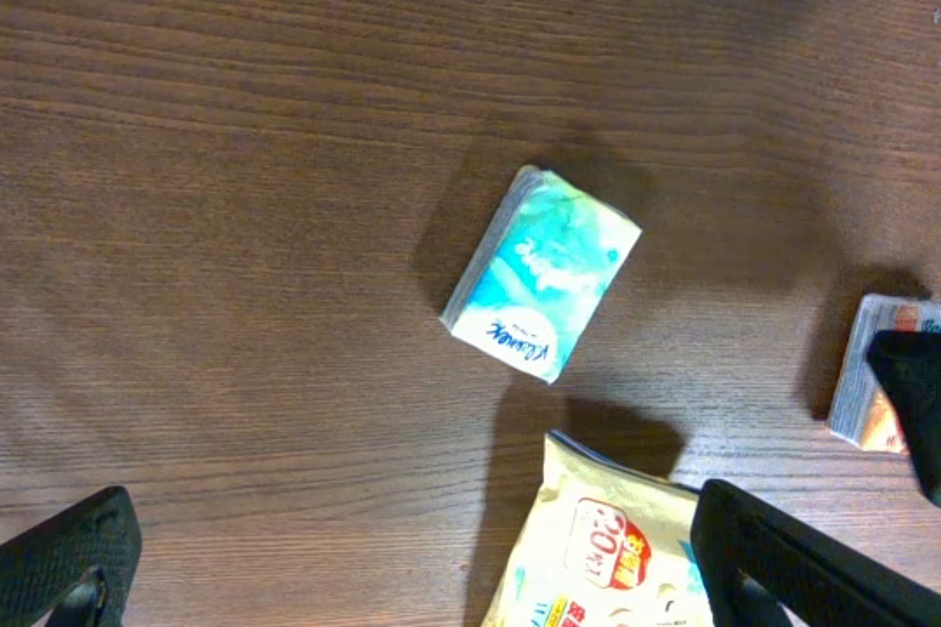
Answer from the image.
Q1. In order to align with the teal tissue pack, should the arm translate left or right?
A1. right

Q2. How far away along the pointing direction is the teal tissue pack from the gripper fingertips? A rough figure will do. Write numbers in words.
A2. six inches

